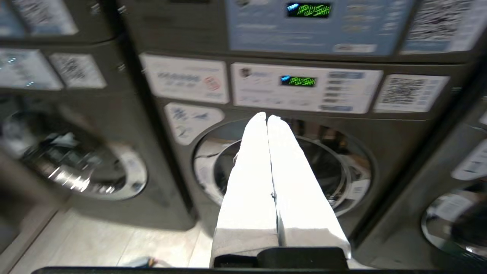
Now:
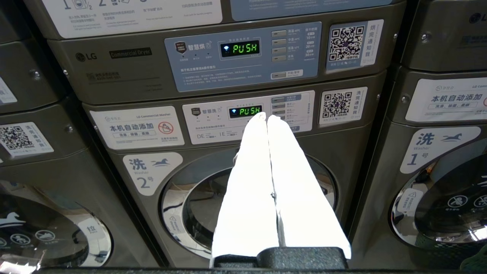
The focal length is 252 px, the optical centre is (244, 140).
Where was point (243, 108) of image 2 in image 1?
[296, 78]
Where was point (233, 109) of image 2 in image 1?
[285, 77]
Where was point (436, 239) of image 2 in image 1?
[467, 248]
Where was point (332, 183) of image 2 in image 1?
[370, 170]
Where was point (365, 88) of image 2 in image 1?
[445, 78]
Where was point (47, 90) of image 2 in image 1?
[103, 26]
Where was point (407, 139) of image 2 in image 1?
[473, 143]
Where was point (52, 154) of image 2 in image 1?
[103, 89]
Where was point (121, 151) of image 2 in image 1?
[164, 99]
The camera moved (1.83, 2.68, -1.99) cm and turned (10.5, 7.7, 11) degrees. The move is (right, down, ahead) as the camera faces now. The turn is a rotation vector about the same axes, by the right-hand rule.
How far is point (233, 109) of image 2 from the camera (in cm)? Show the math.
Match in image 1: (285, 77)
Lens distortion: small
Without the rotation = (285, 77) rotated by (-10.5, -7.7, -11) degrees = (242, 121)
Parallax in y = 121 - 109 = 12 px
Pixels from centre = 121 - 140 = -19 px
Depth = (focal length × move down - pixels from centre × move ahead) / parallax = (252 × 2.68 - (-19) × (-1.99)) / 12 = (675.36 - 37.81) / 12 = 637.55 / 12 = 53.1 cm
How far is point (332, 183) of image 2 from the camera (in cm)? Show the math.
Match in image 1: (370, 170)
Lens distortion: small
Without the rotation = (370, 170) rotated by (-10.5, -7.7, -11) degrees = (341, 194)
Parallax in y = 194 - 183 = 11 px
Pixels from centre = 194 - 140 = 54 px
Depth = (focal length × move down - pixels from centre × move ahead) / parallax = (252 × 2.68 - 54 × (-1.99)) / 11 = (675.36 - (-107.46)) / 11 = 782.82 / 11 = 71.2 cm
